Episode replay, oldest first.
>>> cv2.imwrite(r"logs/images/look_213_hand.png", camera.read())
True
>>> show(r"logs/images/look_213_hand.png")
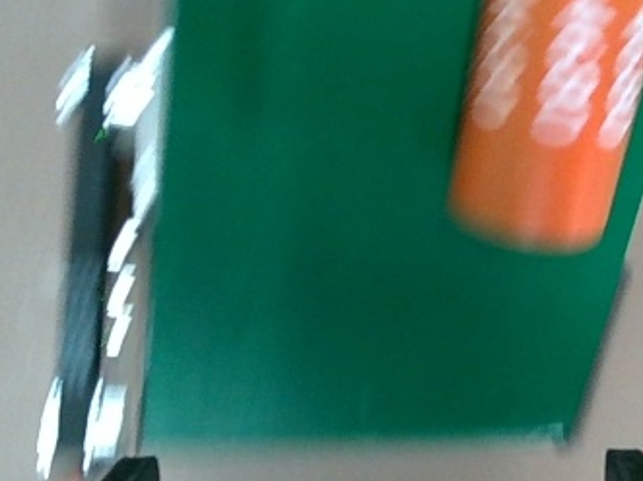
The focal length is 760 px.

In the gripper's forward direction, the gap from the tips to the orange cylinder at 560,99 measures 4 centimeters.
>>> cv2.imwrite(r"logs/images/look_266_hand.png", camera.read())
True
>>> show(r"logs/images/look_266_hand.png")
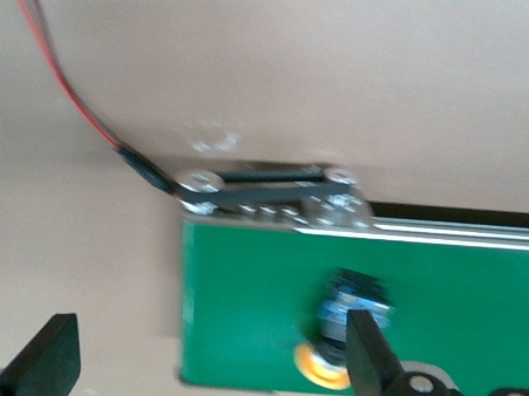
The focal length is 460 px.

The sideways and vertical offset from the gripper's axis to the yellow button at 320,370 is 7 centimeters right and 12 centimeters down.
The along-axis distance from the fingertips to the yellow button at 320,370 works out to 16 centimeters.
